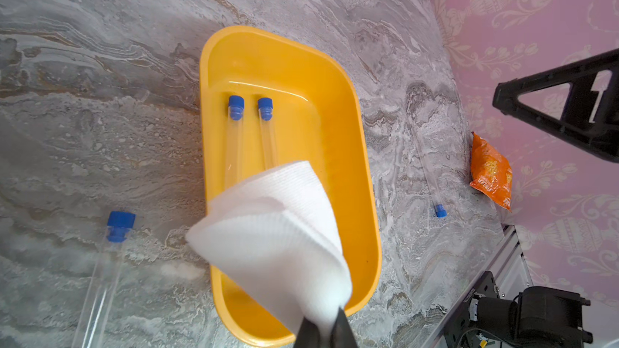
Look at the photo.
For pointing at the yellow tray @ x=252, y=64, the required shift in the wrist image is up.
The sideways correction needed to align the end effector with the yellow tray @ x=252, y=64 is 7.3 centimetres to the left.
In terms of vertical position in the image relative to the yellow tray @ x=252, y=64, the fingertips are further down.
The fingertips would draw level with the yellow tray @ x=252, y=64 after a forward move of 21.1 centimetres.
